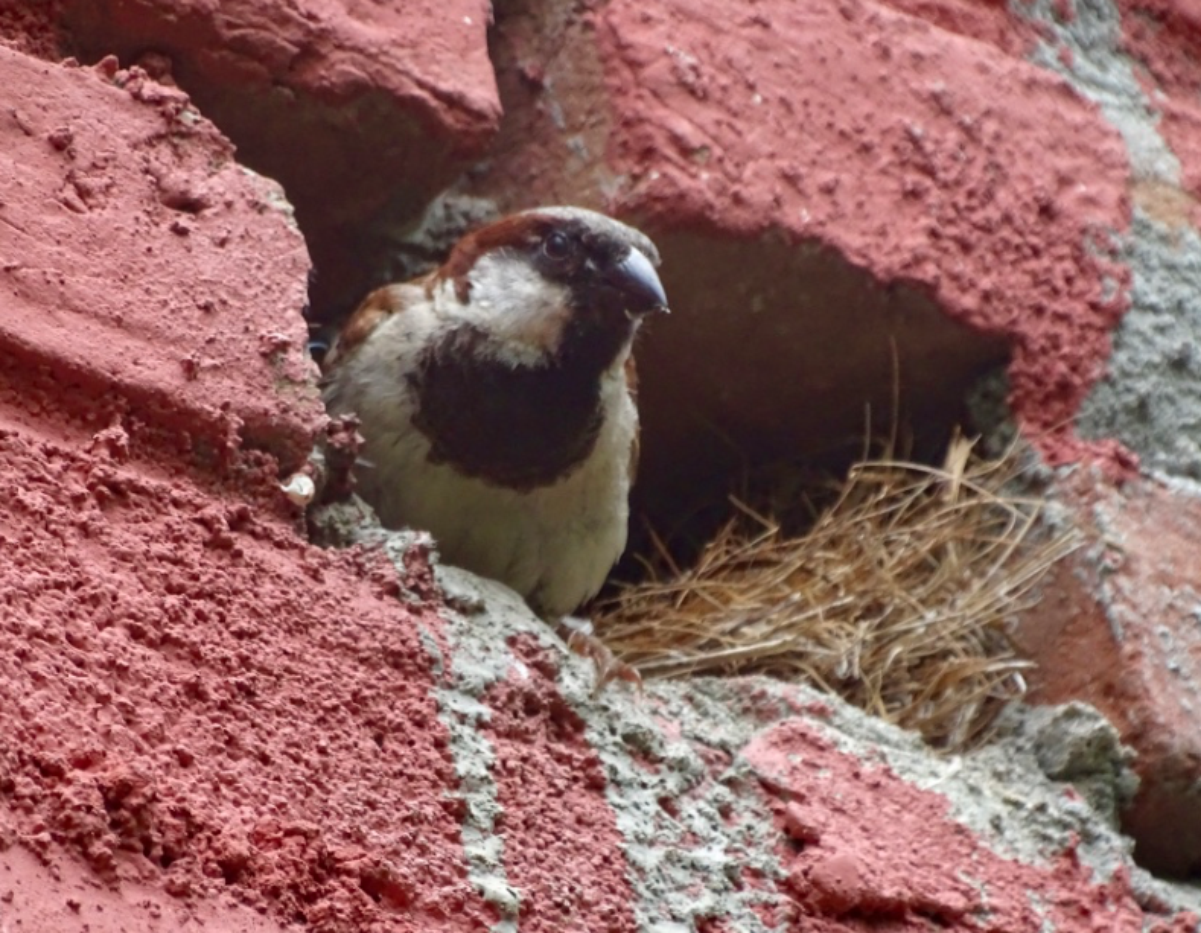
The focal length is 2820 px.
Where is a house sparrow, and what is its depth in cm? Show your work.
Pixel: (506, 399)
Edges: (487, 576), (527, 210)
Apparent size = √((527 − 487)² + (576 − 210)²) = 368 px
Actual size ≈ 6.2 cm
Distance = focal length × actual size ÷ apparent size = 2820 × 6.2 ÷ 368 = 47.5 cm
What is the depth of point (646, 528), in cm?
57.5
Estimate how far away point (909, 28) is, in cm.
50.6
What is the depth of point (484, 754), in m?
0.369
